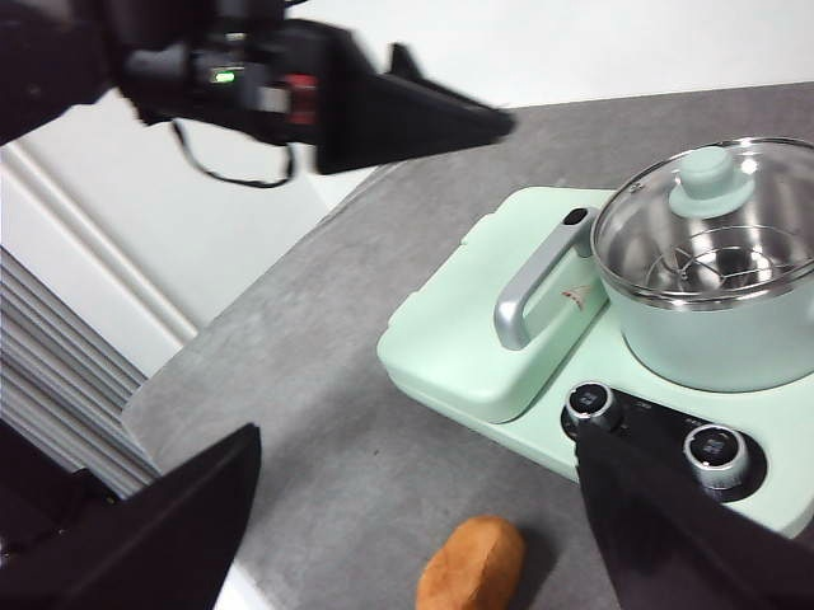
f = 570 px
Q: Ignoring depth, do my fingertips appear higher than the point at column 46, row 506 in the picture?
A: yes
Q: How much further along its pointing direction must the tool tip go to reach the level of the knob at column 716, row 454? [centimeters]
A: 17.6 cm
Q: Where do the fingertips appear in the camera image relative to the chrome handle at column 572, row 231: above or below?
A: below
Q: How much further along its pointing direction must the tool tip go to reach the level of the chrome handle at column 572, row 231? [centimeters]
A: 34.1 cm
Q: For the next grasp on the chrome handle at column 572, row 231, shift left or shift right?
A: right
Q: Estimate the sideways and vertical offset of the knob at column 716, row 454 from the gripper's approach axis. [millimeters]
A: 173 mm right; 131 mm down
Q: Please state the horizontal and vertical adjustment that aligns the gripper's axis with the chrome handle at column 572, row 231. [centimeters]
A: 12.3 cm right; 4.0 cm down
